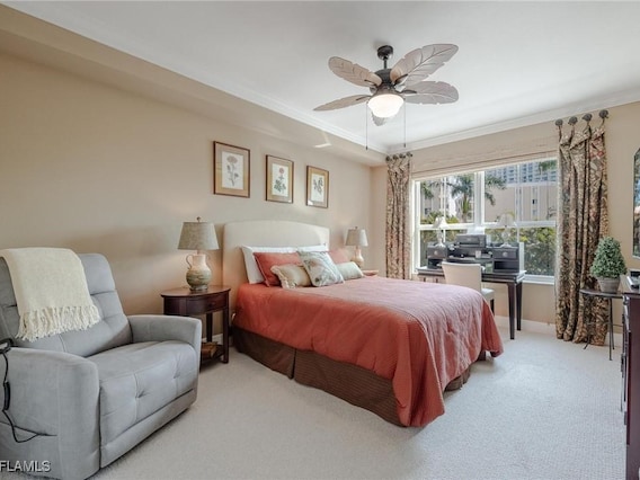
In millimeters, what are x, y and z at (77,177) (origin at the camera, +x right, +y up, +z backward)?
(-1861, 481, -2543)

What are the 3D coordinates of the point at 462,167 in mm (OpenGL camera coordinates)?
(1981, 1008, -4346)

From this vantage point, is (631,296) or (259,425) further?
(259,425)

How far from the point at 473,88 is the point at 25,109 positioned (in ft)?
12.1

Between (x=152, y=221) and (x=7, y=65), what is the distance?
1.37 meters

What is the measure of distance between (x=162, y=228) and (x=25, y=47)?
4.94 ft

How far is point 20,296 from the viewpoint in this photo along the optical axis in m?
1.80

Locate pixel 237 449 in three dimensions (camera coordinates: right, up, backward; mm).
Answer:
(-449, -1141, -1768)

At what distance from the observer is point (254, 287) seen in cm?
312

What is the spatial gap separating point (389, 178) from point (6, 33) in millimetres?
4322

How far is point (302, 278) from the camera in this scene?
3086mm

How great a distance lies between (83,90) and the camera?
2577mm

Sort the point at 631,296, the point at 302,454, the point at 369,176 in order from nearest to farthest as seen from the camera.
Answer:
the point at 631,296 → the point at 302,454 → the point at 369,176

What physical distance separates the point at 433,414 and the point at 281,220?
277 cm

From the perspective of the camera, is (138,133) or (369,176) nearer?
(138,133)

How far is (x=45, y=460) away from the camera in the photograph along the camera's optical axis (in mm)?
1525

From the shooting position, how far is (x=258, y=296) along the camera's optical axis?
2959 millimetres

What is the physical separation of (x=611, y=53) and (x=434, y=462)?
3256 mm

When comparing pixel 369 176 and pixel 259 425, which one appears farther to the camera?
pixel 369 176

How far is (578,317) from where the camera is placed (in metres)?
3.31

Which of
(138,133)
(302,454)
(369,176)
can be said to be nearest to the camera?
(302,454)

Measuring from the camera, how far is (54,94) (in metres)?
2.44

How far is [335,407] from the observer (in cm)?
217
